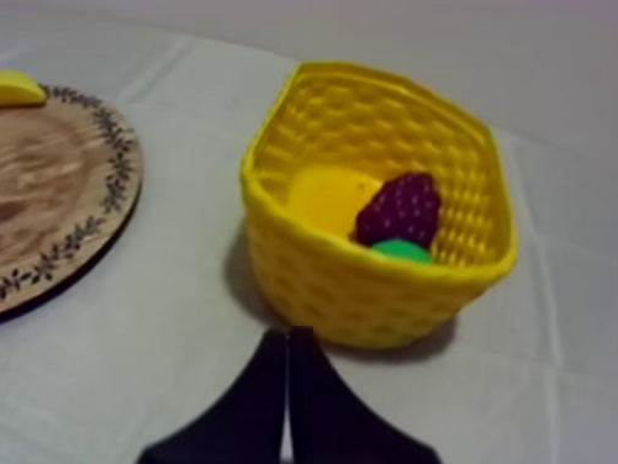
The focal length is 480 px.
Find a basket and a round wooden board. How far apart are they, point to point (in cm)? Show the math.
Basket: pixel (358, 120), depth ~ 43.4 cm
Round wooden board: pixel (4, 209), depth ~ 34.1 cm
Gap in the image plane ~ 31.0 cm
Depth gap = 43.4 - 34.1 = 9.3 cm
Distance = sqrt(gap in the image plane**2 + depth gap**2) = sqrt(31.0**2 + 9.3**2) = 32.4 cm
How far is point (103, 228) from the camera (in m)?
0.34
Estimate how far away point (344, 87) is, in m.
0.41
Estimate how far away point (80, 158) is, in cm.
39.9
